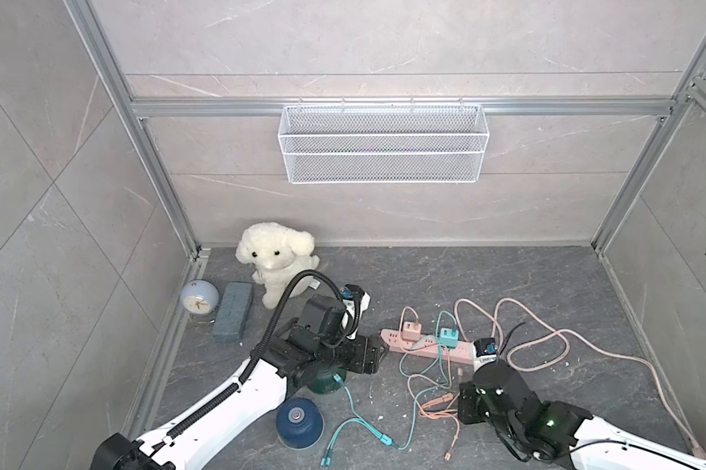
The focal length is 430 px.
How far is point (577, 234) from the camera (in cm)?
125.7
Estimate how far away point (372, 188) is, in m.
1.124
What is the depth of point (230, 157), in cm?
105.0
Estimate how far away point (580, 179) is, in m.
1.104
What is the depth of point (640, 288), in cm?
111.0
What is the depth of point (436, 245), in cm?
123.8
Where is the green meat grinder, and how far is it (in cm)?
(321, 381), 84.6 cm
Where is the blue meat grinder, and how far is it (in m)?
(299, 423), 0.787 m
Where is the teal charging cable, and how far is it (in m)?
(386, 440), 0.868 m
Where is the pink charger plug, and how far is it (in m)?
(411, 331), 0.968 m
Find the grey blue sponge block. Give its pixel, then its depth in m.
(234, 305), 1.064 m
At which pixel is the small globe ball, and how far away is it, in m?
(201, 296), 1.028 m
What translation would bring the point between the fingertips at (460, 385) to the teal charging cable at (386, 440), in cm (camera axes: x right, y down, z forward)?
-14.5, 11.7, 2.4
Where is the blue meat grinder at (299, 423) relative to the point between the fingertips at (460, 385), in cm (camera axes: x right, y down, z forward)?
-30.7, 5.6, -5.8
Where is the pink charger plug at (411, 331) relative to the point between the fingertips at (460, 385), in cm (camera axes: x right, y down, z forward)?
-8.4, -9.3, 12.4
